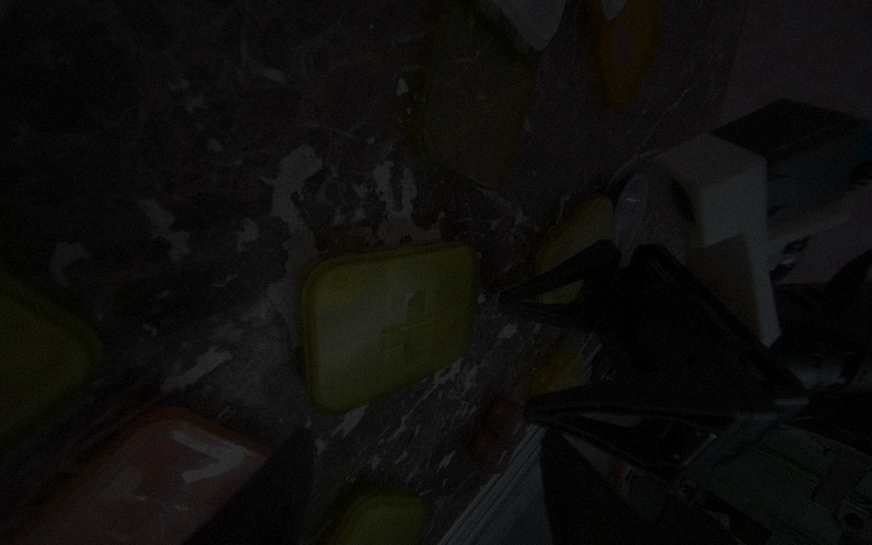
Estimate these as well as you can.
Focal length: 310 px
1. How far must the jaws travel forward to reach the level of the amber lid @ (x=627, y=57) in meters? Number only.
0.210
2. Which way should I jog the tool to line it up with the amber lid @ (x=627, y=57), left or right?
right
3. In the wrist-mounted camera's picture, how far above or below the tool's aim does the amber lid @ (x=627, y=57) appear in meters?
0.119 up
